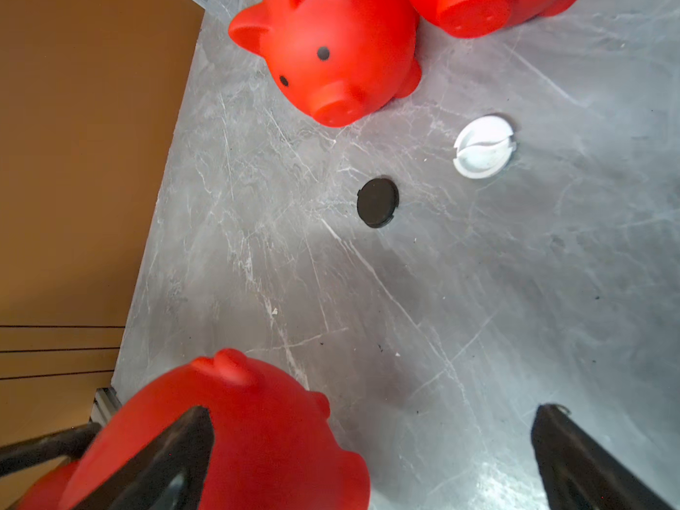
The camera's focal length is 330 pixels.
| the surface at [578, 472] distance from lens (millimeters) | 72 |
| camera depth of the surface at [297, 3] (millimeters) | 174 |
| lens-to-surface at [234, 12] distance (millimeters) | 509 |
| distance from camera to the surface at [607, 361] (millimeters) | 135 |
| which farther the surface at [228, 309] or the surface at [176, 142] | surface at [176, 142] |
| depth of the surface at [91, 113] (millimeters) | 564 |
